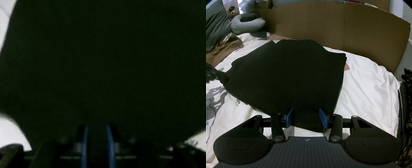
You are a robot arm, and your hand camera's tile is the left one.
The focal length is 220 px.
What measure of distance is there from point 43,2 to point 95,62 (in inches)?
5.06

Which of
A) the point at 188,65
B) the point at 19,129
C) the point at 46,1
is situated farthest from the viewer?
the point at 46,1

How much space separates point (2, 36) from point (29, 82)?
102mm

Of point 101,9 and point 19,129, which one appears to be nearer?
point 19,129

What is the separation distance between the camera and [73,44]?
0.24 m

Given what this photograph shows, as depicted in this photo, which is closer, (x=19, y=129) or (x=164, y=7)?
(x=19, y=129)

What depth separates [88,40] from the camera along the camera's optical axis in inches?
9.69

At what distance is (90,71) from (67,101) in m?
0.04

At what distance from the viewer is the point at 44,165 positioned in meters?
0.08

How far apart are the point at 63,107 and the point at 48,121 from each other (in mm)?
18

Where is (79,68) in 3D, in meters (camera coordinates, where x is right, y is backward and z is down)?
(-0.024, -0.224, -0.016)

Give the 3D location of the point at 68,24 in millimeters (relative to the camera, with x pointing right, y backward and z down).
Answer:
(-42, -260, -71)

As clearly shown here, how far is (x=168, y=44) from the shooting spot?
250 millimetres

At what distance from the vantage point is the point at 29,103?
0.636 feet

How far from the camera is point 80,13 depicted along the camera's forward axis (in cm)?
27.1

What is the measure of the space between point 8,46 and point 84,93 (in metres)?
0.10

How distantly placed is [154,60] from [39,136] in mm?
140

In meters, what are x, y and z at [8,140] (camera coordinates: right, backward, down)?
(-0.083, -0.180, 0.050)

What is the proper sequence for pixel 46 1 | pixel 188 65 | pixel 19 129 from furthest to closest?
pixel 46 1
pixel 188 65
pixel 19 129

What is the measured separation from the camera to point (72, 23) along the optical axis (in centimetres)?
26.1

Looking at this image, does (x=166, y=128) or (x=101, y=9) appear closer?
(x=166, y=128)

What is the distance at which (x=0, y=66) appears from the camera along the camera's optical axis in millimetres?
216

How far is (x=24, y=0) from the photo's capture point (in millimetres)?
285
